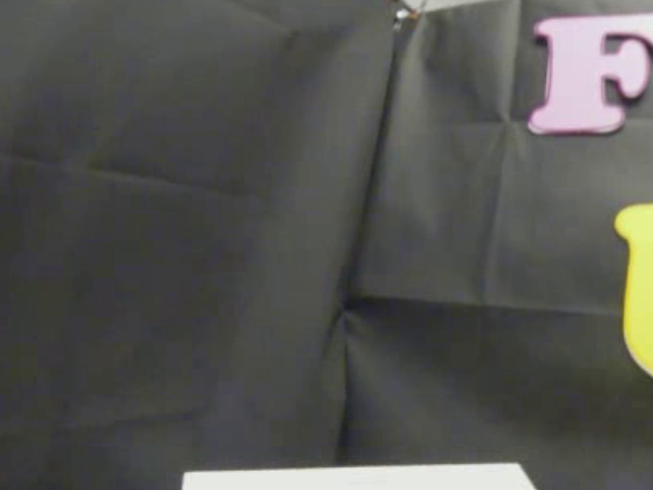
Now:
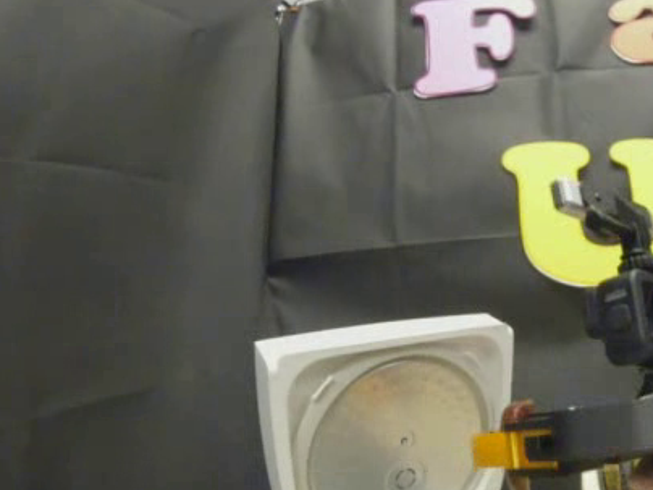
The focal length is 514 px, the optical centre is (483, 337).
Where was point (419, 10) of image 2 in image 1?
[544, 29]
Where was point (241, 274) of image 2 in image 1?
[311, 307]
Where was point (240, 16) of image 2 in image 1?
[350, 21]
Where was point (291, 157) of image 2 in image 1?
[391, 186]
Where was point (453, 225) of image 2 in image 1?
[549, 291]
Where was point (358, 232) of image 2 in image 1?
[445, 279]
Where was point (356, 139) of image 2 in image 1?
[461, 174]
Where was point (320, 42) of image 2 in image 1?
[435, 57]
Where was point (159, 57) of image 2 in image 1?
[248, 64]
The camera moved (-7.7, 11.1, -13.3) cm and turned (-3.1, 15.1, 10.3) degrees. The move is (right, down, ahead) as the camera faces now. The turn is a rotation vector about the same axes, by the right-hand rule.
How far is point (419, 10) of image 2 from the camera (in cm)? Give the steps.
Same point in image 1: (544, 29)
Lens distortion: too large to triangulate
Depth by eye: about 97.4 cm
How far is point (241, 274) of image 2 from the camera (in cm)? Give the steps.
Same point in image 1: (311, 307)
Lens distortion: too large to triangulate
Depth by eye: about 95.9 cm
